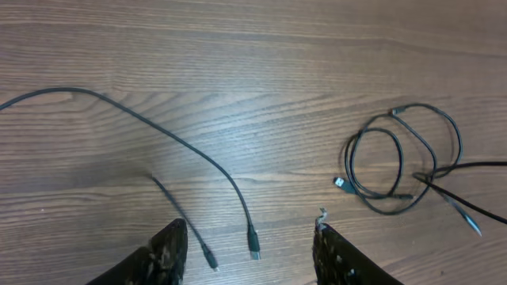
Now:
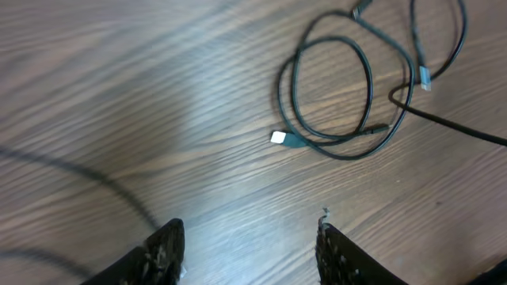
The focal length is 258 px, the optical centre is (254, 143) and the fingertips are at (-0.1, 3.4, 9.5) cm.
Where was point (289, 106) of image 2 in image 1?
[349, 164]
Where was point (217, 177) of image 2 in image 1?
[295, 198]
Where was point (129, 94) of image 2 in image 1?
[261, 129]
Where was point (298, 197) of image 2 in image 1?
[342, 230]
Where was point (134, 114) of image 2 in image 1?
[260, 142]
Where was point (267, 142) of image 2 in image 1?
[331, 183]
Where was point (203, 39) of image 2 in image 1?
[309, 111]
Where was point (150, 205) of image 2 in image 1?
[249, 203]
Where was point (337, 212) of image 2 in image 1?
[367, 252]
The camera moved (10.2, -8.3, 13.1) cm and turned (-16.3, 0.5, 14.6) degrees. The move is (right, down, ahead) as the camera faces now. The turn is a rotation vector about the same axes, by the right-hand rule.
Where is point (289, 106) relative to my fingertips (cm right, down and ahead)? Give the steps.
Match in image 1: (349, 164)
Lens distortion: small
With the camera's turn undone = (349, 164) rotated by (16.3, -0.5, -14.6) degrees = (342, 65)
Shift in x = 342 - 289 = 53 px
Pixels from centre = 342 - 254 = 88 px
Depth = (focal length * move right - pixels from centre * move ahead) / shift = (258 * 10.2 - 88 * 13.1) / 53 = (2631.6 - 1152.8) / 53 = 1478.8 / 53 = 27.9 cm
Right of the camera = (x - centre x) * depth / focal length = (289 - 254) * 27.9 / 258 = 3.8 cm
Down from the camera = (y - centre y) * depth / focal length = (106 - 143) * 27.9 / 258 = -4.0 cm
From the fingertips = (right, down, depth) - fingertips = (3.8, -4.0, 27.9) - (-0.1, 3.4, 9.5) = (3.9, -7.4, 18.4) cm
Is that point where the fingertips would close? no
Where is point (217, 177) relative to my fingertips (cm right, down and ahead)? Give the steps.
Match in image 1: (295, 198)
Lens distortion: small
With the camera's turn undone = (295, 198) rotated by (16.3, -0.5, -14.6) degrees = (295, 113)
Shift in x = 295 - 217 = 78 px
Pixels from centre = 295 - 254 = 41 px
Depth = (focal length * move right - pixels from centre * move ahead) / shift = (258 * 10.2 - 41 * 13.1) / 78 = (2631.6 - 537.1) / 78 = 2094.5 / 78 = 26.9 cm
Right of the camera = (x - centre x) * depth / focal length = (217 - 254) * 26.9 / 258 = -3.9 cm
Down from the camera = (y - centre y) * depth / focal length = (177 - 143) * 26.9 / 258 = 3.5 cm
From the fingertips = (right, down, depth) - fingertips = (-3.9, 3.5, 26.9) - (-0.1, 3.4, 9.5) = (-3.8, 0.1, 17.4) cm
Is that point where the fingertips would close? no
